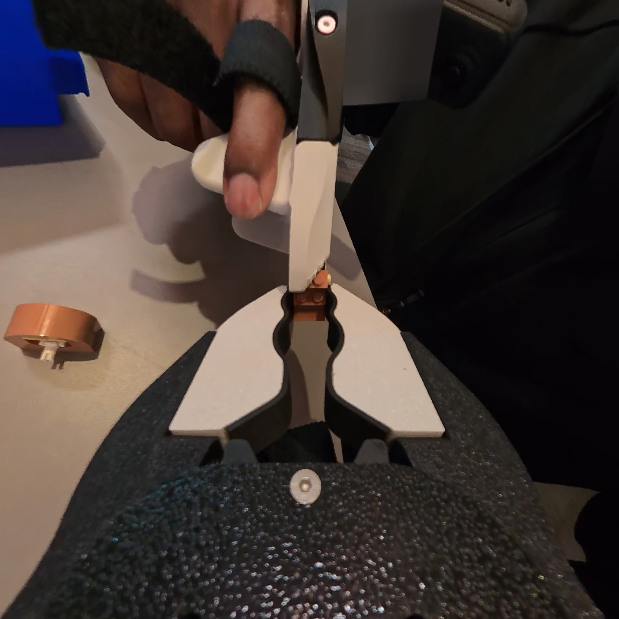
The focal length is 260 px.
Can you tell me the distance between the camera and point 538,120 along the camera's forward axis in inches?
7.81

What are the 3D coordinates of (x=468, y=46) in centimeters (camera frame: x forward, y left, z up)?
(12.8, -7.8, 12.9)

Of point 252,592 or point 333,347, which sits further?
point 333,347

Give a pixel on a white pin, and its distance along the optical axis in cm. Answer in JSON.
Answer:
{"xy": [48, 353], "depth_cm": 13.3}

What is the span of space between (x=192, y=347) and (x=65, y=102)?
0.844 feet

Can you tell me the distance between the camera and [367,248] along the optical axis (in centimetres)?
33.4

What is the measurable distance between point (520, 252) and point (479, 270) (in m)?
0.031

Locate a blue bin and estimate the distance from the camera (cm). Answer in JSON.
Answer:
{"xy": [30, 67], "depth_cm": 15.4}

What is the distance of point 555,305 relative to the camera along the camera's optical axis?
19.6 centimetres

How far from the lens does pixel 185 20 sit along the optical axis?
0.070 metres

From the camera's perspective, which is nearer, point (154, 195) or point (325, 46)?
point (325, 46)

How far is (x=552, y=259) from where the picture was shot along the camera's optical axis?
7.60 inches

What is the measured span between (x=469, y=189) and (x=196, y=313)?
256 millimetres

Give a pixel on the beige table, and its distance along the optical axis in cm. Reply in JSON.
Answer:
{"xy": [83, 234], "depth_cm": 17.4}

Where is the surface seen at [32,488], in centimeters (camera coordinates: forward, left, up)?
(12.4, 13.2, -8.5)

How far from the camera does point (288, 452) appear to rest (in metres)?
0.183

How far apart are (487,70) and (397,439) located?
0.184 meters

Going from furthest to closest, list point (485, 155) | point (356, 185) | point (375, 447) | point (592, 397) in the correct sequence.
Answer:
1. point (356, 185)
2. point (485, 155)
3. point (592, 397)
4. point (375, 447)

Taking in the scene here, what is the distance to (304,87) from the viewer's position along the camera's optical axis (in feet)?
0.307

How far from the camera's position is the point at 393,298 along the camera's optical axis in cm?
30.5
